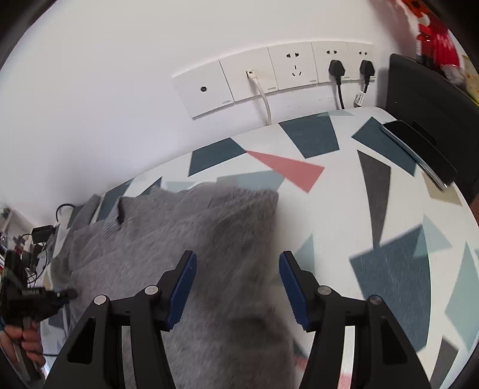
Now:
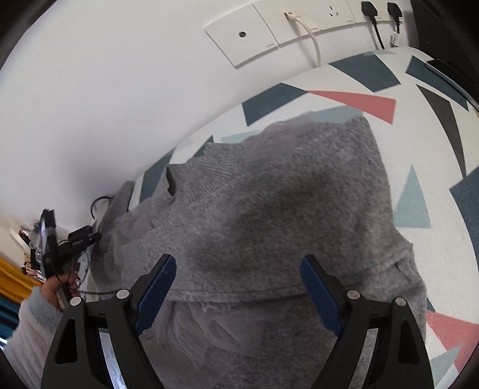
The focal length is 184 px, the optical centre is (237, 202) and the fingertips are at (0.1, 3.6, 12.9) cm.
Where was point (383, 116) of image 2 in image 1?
[303, 184]
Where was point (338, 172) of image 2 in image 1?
[225, 236]
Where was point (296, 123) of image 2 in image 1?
[223, 184]
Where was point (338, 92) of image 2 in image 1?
[271, 156]
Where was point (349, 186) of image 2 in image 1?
[231, 248]
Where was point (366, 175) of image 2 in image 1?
[245, 242]
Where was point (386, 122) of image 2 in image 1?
[302, 191]
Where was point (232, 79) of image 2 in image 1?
[188, 129]
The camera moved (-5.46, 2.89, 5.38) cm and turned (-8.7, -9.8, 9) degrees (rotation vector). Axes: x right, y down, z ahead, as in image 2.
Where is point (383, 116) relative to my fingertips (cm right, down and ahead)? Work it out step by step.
In image 1: (303, 184)
Lens distortion: too large to triangulate
Estimated depth ≈ 13.7 cm
Right of the camera ≈ 16.2 cm
Down from the camera ≈ -9.5 cm
Offset = (right, down, depth) - fingertips = (16.2, -9.5, 13.7) - (0.1, 3.6, 12.9) = (16.1, -13.1, 0.8) cm
Between the fingers? no
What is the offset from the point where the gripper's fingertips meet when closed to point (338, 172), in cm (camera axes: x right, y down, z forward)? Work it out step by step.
In image 1: (225, 236)
Lens distortion: too large to triangulate
Estimated depth ≈ 13.2 cm
Right of the camera ≈ 8.2 cm
Down from the camera ≈ -2.4 cm
Offset = (right, down, depth) - fingertips = (8.2, -2.4, 13.2) - (0.1, 3.6, 12.9) = (8.1, -6.0, 0.3) cm
Between the fingers? no
